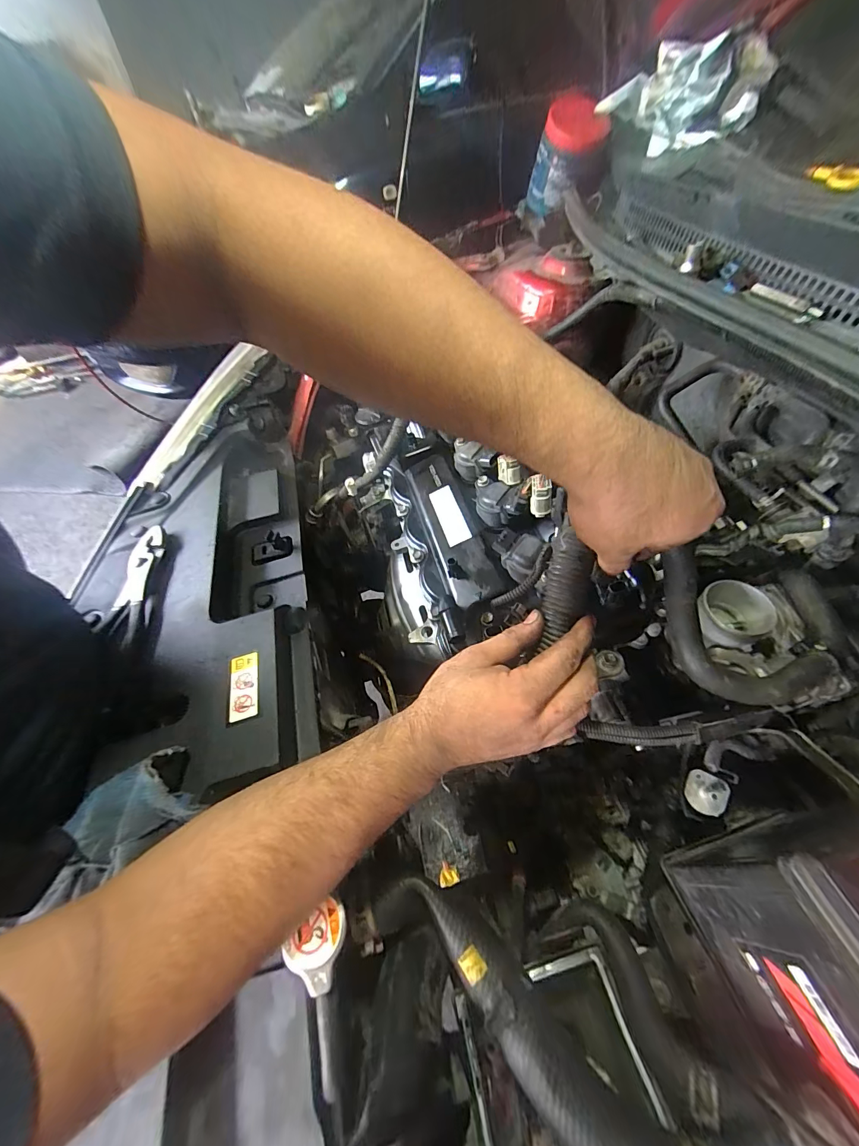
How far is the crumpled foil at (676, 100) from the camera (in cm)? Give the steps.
Opposite edges: (595, 113), (775, 55)
Actual span ~ 25.2 cm
Span in pixels = sqrt((775 - 595)**2 + (113 - 55)**2) = 189 px
Focal length ~ 390 px
Distance = focal length * actual span / span in pixels = 390 * 25.2 / 189 = 52.0 cm
